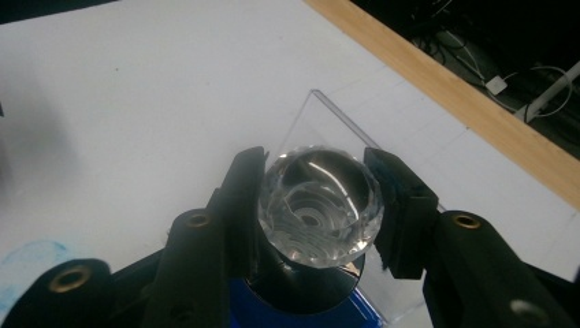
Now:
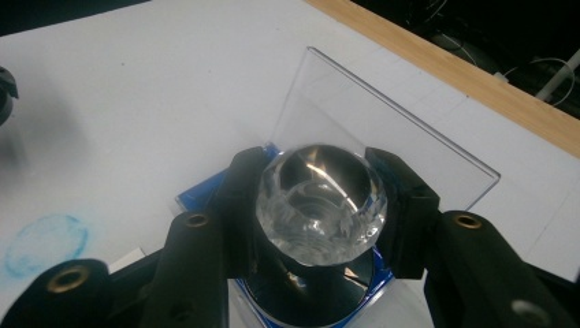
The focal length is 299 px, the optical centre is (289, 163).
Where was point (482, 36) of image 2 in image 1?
[486, 36]
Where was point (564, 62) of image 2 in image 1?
[563, 72]
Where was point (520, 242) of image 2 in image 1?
hidden
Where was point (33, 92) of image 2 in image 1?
[20, 97]
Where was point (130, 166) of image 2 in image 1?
[122, 189]
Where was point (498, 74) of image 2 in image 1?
[497, 78]
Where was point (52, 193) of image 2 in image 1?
[40, 216]
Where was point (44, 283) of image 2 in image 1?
on the gripper
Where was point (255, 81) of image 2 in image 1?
[254, 98]
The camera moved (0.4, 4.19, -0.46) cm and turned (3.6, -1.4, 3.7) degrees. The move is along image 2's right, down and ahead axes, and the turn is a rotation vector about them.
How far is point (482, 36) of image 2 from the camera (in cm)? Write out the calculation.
Match in image 1: (486, 36)
Lens distortion: small
Corrected for the turn = (486, 36) rotated by (-3.6, 1.4, -3.7) degrees = (483, 43)
Shift in y = 43 - 36 = 7 px, too small to triangulate
Depth by eye ≈ 164.1 cm
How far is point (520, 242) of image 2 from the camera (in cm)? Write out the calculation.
Match in image 1: hidden, so can't triangulate
Depth by eye ≈ 22.0 cm
